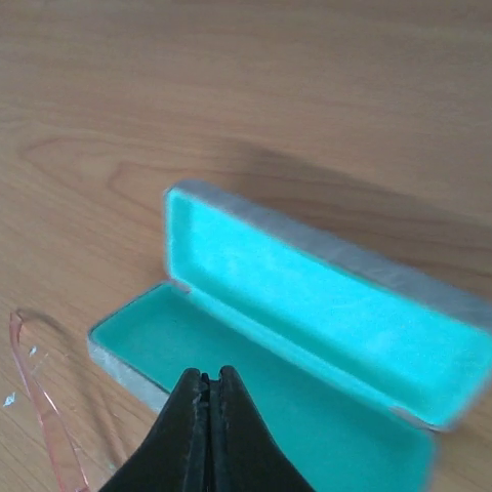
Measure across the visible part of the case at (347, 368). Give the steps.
Actual size ≈ 15.6 cm
Endpoints: (169, 281), (454, 421)
Size in the image = sqrt((454 - 169)^2 + (421 - 281)^2) = 318 px
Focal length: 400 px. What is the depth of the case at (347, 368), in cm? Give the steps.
Depth = focal length * actual size / size in the image = 400 * 15.6 / 318 = 19.6 cm
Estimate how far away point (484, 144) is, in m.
0.203
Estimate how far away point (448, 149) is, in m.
0.210
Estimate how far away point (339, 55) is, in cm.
24.8
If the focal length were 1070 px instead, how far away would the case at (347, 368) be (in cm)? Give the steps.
Depth = focal length * actual size / size in the image = 1070 * 15.6 / 318 = 52.5 cm
